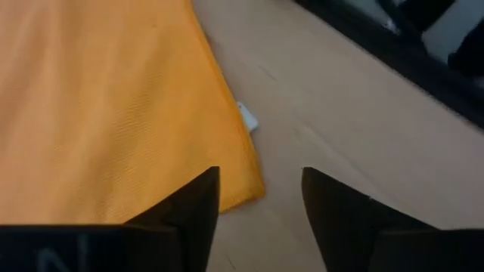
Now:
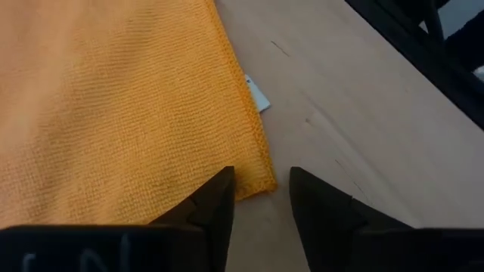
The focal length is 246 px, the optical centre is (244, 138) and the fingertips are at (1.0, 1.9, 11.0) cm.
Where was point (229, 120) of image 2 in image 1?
[225, 139]
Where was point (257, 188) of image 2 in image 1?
[250, 197]
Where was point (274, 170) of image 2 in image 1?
[264, 180]
